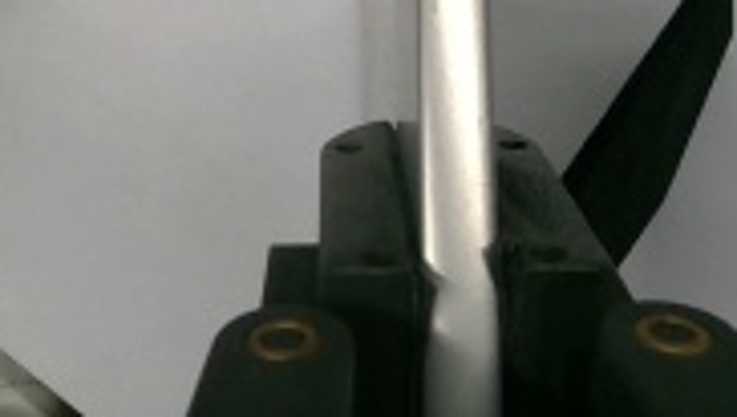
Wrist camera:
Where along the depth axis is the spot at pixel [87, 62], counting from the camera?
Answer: Around 253mm
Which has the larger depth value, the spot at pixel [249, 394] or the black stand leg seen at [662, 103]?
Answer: The black stand leg seen at [662, 103]
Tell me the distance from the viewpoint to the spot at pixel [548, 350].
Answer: Around 78mm
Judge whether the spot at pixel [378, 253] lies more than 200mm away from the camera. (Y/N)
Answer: N
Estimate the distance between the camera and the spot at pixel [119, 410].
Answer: Around 241mm
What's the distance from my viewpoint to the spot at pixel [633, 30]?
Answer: Around 230mm
